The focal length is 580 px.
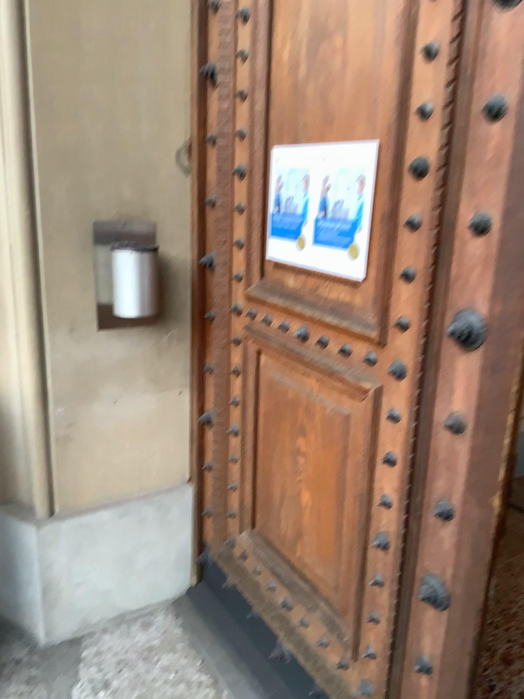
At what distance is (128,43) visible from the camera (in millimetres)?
1741

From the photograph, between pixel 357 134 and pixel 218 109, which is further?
pixel 218 109

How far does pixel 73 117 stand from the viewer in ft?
5.62

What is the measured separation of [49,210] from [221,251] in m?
0.53

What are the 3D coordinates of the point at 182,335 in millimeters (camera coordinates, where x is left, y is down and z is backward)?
(279, -21, -2072)

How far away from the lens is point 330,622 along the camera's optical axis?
1.59m

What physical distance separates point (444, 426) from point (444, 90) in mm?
619

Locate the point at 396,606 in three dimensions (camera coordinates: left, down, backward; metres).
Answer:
(-0.30, 0.60, -1.31)

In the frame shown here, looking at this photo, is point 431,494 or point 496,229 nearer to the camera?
point 496,229

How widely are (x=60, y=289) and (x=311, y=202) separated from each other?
0.85m

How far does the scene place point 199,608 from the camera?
219 cm

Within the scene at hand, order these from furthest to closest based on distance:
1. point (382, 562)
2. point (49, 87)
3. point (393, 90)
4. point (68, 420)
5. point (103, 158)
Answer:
point (68, 420) → point (103, 158) → point (49, 87) → point (382, 562) → point (393, 90)

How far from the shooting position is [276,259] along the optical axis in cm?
163

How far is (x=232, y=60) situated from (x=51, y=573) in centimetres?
177

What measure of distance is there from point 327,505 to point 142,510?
86cm

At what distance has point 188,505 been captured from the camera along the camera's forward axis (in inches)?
87.8

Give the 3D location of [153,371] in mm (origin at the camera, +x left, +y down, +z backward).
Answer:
(381, 104, -2045)

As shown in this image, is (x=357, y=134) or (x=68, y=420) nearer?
(x=357, y=134)

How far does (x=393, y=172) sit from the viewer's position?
1.19 metres

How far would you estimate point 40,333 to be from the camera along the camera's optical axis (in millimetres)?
1820

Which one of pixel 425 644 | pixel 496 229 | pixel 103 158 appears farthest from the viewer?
pixel 103 158

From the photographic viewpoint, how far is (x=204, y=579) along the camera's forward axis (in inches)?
88.2

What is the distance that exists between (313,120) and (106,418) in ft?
3.91
